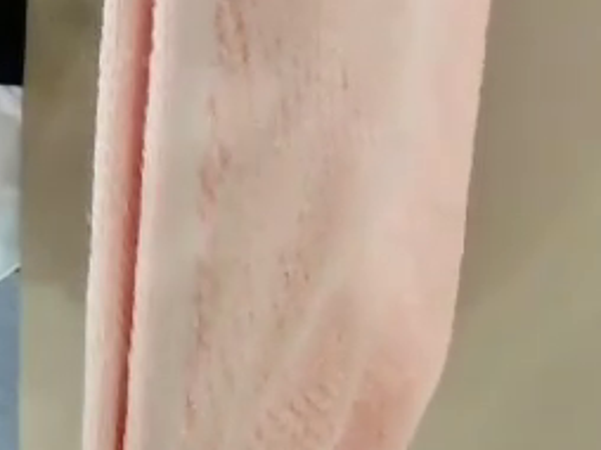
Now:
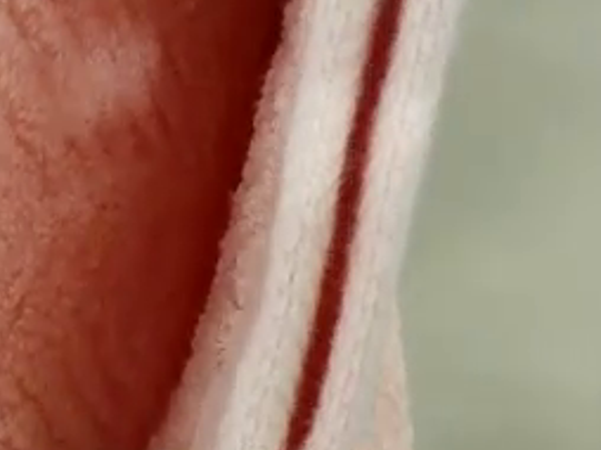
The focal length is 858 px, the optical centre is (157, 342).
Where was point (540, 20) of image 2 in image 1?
[571, 56]
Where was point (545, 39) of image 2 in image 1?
[575, 74]
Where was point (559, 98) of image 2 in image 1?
[589, 131]
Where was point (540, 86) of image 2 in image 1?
[571, 120]
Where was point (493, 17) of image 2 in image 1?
[526, 54]
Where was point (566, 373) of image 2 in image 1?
[596, 396]
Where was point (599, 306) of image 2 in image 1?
out of view
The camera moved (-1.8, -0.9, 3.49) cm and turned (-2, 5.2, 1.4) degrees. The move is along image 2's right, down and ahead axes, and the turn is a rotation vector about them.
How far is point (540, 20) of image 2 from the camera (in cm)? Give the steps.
Same point in image 1: (571, 56)
Lens distortion: too large to triangulate
Depth ≈ 44.1 cm
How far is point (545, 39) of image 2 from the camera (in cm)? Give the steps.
Same point in image 1: (575, 74)
Lens distortion: too large to triangulate
Depth ≈ 44.3 cm
